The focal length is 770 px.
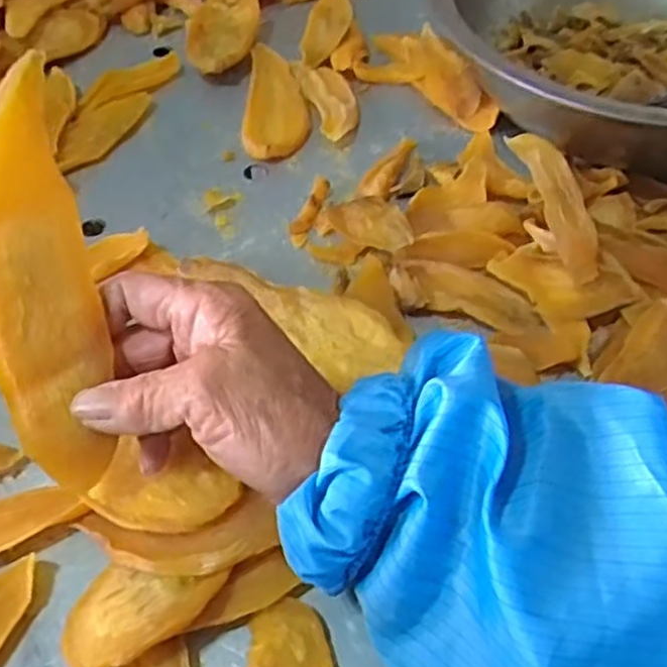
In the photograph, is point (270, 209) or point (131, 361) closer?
point (131, 361)

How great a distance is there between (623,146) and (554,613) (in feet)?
0.955

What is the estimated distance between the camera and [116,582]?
305mm

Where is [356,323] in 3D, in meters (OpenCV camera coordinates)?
(0.012, -0.005, 0.382)

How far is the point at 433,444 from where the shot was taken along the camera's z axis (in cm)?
24.6

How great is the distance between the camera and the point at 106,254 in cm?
42.9

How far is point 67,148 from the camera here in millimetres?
501

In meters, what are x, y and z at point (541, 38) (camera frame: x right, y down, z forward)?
(0.148, -0.209, 0.544)

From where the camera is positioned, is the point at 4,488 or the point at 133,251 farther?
the point at 133,251

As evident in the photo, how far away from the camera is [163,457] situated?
0.315 meters

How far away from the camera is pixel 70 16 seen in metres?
0.590

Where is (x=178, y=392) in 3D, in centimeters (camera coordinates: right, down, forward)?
(-5.2, 2.0, 26.2)

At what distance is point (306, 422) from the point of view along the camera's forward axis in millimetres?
260

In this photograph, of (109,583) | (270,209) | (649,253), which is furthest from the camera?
(270,209)

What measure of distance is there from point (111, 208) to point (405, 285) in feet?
0.645

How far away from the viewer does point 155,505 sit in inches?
12.21

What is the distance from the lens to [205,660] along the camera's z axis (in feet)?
0.986

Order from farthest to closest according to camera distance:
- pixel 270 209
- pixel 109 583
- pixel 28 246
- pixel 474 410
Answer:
pixel 270 209 → pixel 109 583 → pixel 28 246 → pixel 474 410

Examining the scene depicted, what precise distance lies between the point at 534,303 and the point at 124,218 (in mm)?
251

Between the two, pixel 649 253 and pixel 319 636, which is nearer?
pixel 319 636

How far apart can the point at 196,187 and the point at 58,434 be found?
24.0cm

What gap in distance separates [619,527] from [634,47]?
0.397 meters

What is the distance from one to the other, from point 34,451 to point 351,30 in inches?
16.29
